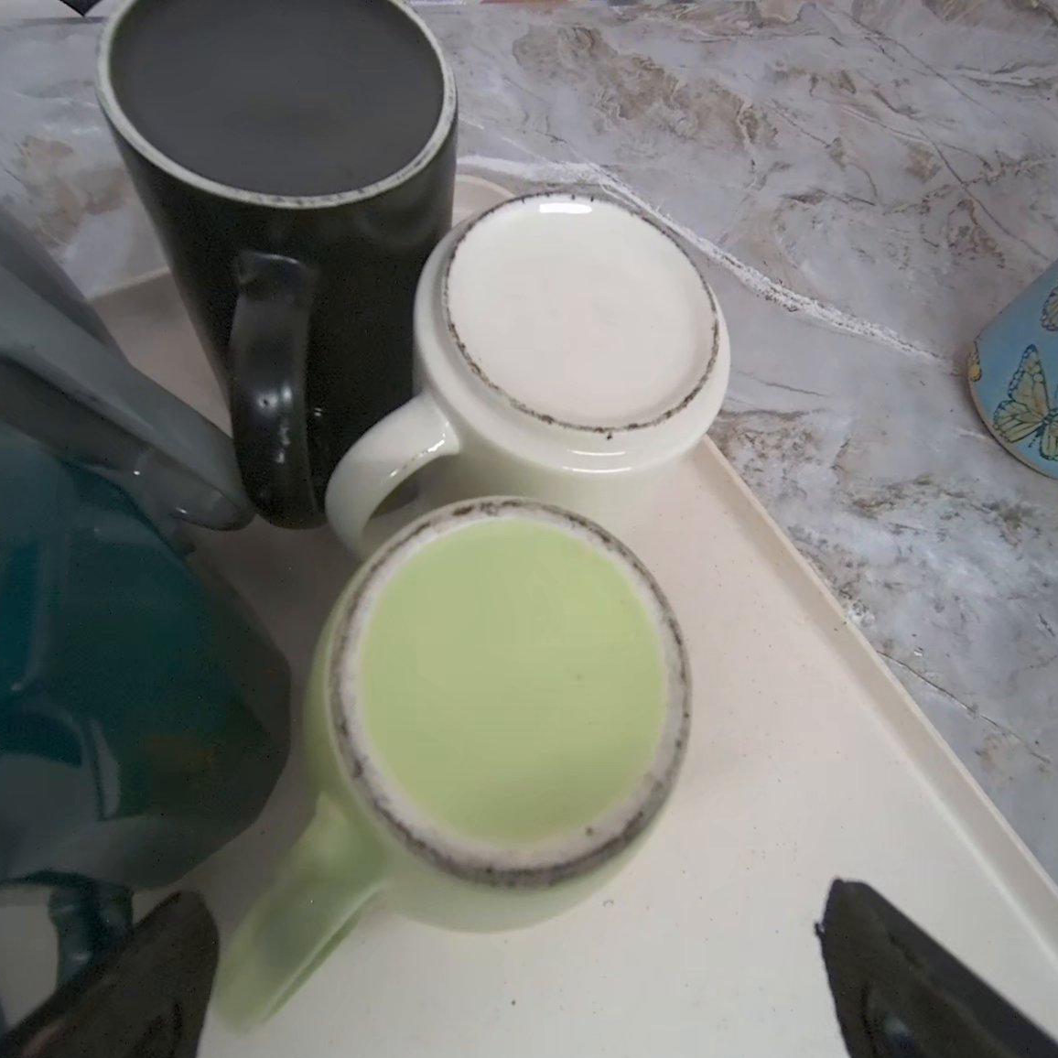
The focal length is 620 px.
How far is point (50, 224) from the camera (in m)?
0.230
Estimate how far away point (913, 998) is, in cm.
7.3
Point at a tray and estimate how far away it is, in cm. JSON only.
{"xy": [664, 993], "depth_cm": 17.5}
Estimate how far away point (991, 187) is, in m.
0.332
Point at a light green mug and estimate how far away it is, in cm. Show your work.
Location: (500, 688)
Opposite edges: (306, 740), (640, 840)
Apparent span = √((640 - 306)² + (840 - 740)²) = 349 px
Actual span ≈ 5.2 cm
Distance = focal length × actual span / apparent span = 620 × 5.2 / 349 = 9.2 cm
